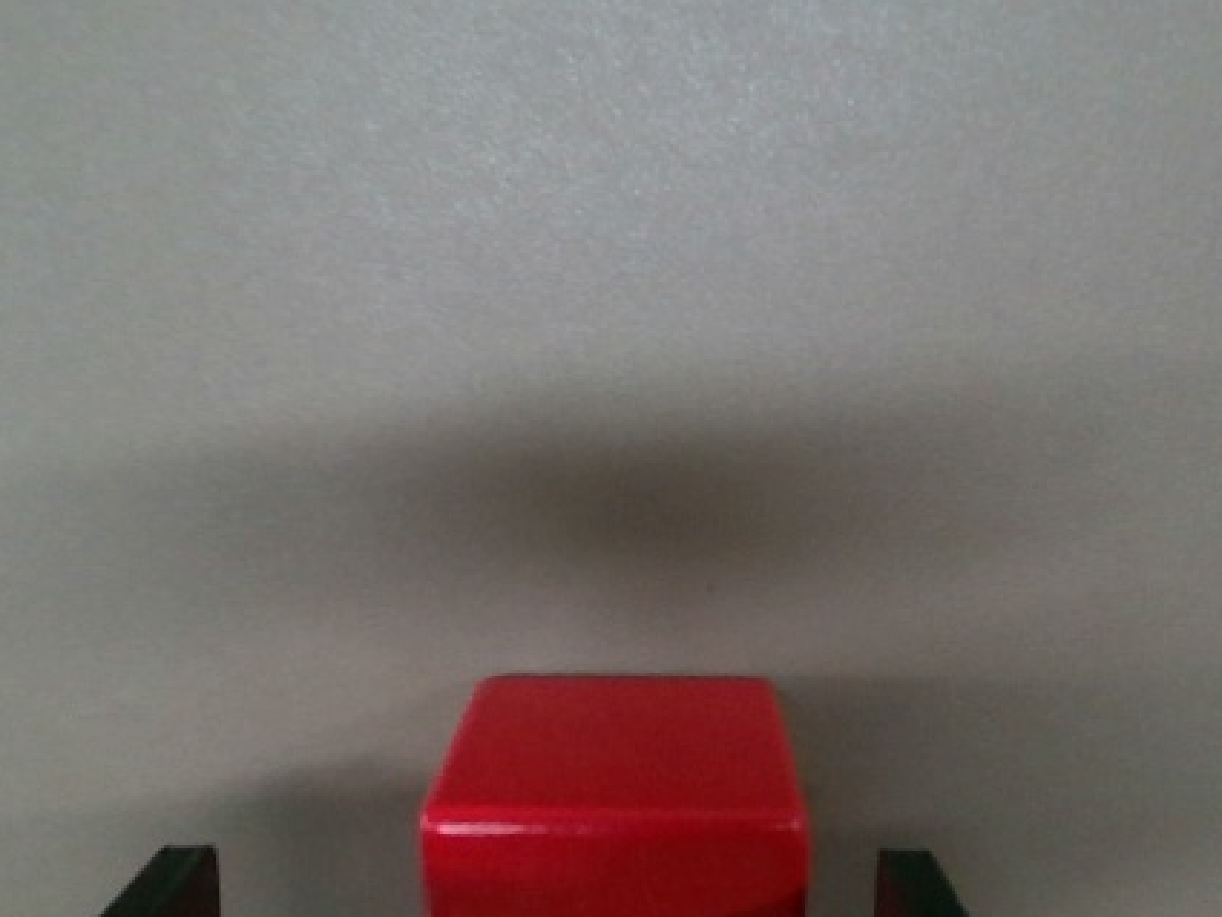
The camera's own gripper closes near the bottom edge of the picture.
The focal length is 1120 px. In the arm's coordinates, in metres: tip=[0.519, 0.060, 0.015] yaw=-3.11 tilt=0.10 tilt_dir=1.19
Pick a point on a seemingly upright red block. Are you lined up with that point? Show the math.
Seemingly upright red block: pixel (613, 901)
Where the gripper would land: (551, 876)
Offset right in the image: about 0.010 m
Offset up in the image: about 0.013 m, ignoring height (the point only appears below the landing spot because of the viewpoint)
Image right, in the arm's axes = (cos(yaw), sin(yaw)) = (cos(-3.11), sin(-3.11)) = (-1.000, -0.032)
Image up, in the arm's axes = (-sin(yaw), cos(yaw)) = (0.032, -1.000)
Move = offset right * image right + offset up * image up = 0.010 * (-1.000, -0.032) + 0.013 * (0.032, -1.000) = (-0.010, -0.013) m
Target = tip + move = (0.519, 0.060) + (-0.010, -0.013) = (0.509, 0.047) m
Length of the move = sqrt((-0.010)^2 + (-0.013)^2) = 0.016 m
Lined up (within 0.02 m)? 0.016 < 0.02, so yes
